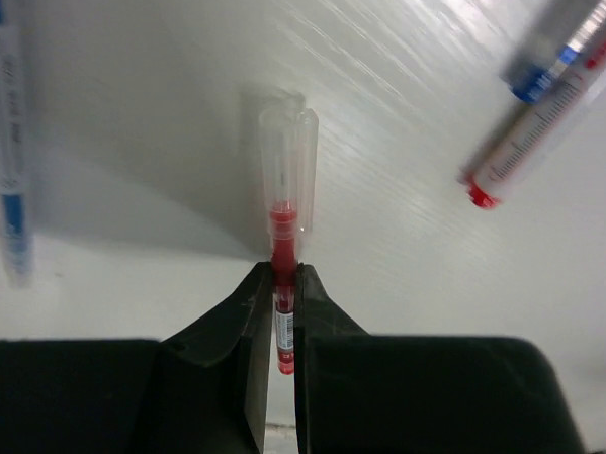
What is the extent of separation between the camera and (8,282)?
0.15 meters

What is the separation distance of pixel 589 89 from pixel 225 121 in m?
0.10

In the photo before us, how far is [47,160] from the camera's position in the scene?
109mm

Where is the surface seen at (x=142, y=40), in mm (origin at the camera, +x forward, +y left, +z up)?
(87, 36, 41)

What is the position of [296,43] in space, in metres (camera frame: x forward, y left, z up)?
(0.092, 0.001, 0.043)

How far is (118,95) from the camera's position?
9.6 cm

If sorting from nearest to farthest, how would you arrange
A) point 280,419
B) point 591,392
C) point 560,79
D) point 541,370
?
point 541,370 < point 560,79 < point 280,419 < point 591,392

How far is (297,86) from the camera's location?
0.330 ft

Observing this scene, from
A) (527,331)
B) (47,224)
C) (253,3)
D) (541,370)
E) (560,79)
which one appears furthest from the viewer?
(527,331)

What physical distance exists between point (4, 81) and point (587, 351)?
1.158ft

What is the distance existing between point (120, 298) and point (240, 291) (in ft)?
0.28

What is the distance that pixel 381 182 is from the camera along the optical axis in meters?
0.13

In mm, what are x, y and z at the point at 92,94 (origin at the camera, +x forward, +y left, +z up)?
(95, 51, 32)

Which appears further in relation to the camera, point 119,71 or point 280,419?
point 280,419

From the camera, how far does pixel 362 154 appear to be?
120 mm

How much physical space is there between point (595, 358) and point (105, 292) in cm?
33.5

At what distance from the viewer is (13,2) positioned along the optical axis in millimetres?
78

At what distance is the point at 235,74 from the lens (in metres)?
0.10

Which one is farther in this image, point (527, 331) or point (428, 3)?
point (527, 331)

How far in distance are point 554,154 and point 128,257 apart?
152mm

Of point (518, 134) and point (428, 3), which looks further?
point (518, 134)

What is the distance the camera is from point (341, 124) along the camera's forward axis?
0.11 m

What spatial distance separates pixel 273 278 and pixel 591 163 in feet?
0.38
